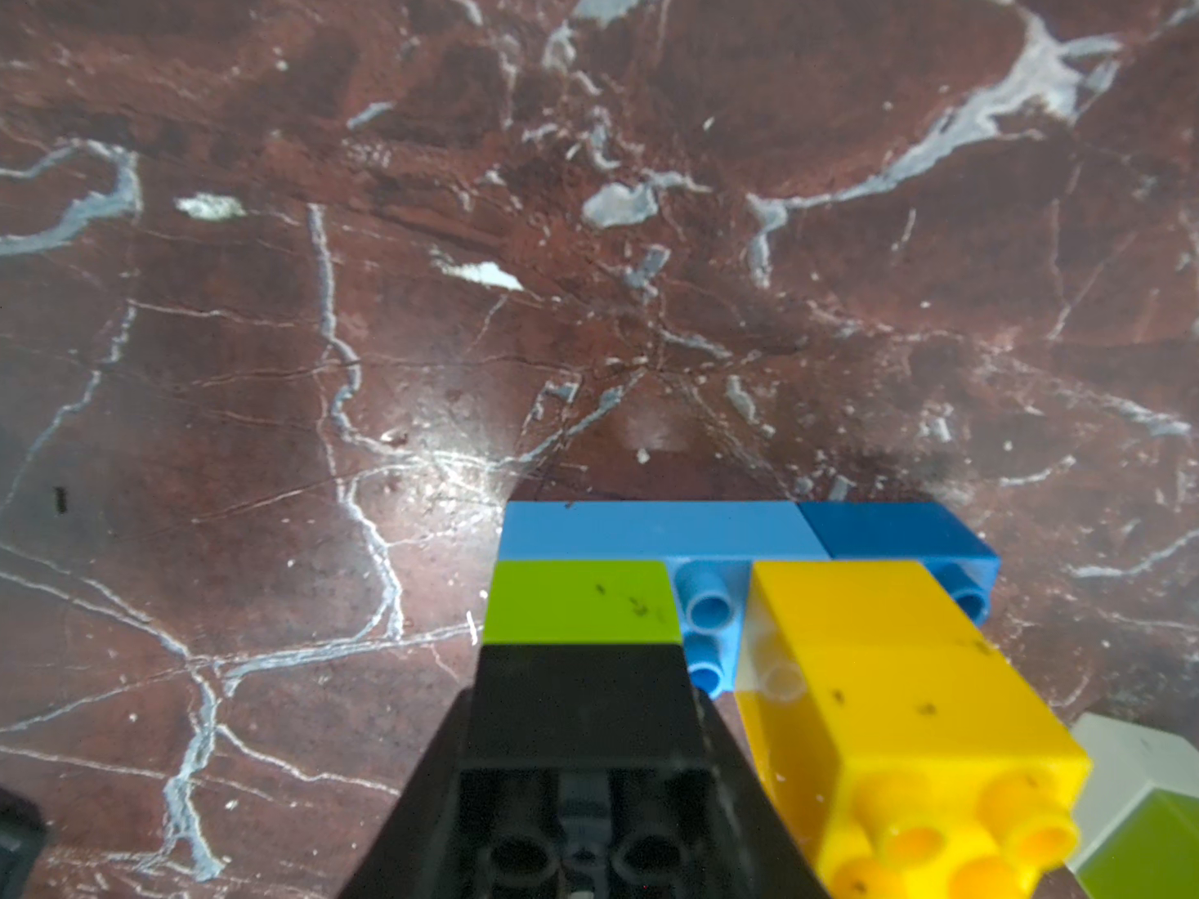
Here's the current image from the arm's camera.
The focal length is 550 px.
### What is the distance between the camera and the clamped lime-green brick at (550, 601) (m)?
around 0.094 m

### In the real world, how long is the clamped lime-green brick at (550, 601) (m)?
around 0.031 m

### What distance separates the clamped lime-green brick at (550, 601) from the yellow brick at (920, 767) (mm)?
around 55 mm

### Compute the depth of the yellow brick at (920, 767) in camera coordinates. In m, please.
around 0.069 m

